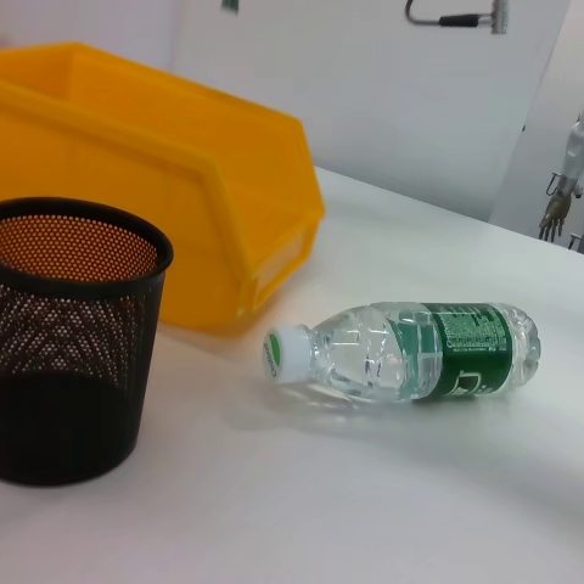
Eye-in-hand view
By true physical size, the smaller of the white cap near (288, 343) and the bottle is the white cap.
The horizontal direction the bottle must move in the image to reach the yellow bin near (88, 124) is left.
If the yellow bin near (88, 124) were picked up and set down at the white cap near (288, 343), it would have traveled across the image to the right.
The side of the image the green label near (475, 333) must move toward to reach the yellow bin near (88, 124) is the left.
